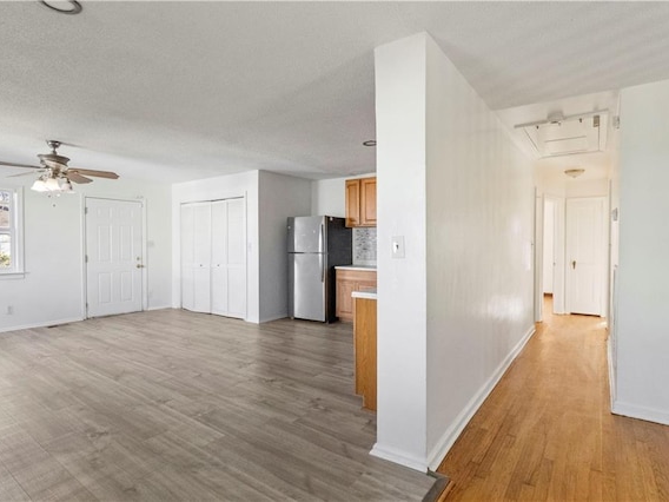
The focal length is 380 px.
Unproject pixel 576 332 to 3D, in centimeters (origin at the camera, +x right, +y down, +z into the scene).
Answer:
(331, 112, 520)

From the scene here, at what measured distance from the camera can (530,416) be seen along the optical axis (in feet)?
8.97

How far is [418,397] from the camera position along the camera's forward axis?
206 centimetres

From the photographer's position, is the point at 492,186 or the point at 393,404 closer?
the point at 393,404

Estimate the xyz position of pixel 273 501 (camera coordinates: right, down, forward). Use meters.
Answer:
(-0.29, 1.21, 1.82)

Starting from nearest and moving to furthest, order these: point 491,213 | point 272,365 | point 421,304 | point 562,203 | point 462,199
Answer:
point 421,304 < point 462,199 < point 491,213 < point 272,365 < point 562,203

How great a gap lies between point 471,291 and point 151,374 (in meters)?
2.98

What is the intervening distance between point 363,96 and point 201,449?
8.62 ft

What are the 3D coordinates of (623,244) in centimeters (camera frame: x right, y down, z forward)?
(210, -5, 276)

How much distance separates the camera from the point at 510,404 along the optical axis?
9.62 ft

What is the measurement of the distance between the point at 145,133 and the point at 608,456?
4.54 meters

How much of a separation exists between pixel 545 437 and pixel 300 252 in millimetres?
4256

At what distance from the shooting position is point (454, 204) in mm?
2392

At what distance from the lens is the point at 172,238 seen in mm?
7238

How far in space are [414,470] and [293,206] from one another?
4.99 metres

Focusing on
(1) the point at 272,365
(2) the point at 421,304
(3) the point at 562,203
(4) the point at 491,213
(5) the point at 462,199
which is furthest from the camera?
(3) the point at 562,203

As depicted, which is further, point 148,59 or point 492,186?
point 492,186

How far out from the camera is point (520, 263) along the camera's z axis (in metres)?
4.43

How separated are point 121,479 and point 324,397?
57.4 inches

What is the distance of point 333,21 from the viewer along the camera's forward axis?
187 centimetres

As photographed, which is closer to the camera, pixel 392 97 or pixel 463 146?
pixel 392 97

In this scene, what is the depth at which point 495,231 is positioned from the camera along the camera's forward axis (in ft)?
10.9

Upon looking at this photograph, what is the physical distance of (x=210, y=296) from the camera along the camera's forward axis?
660 centimetres
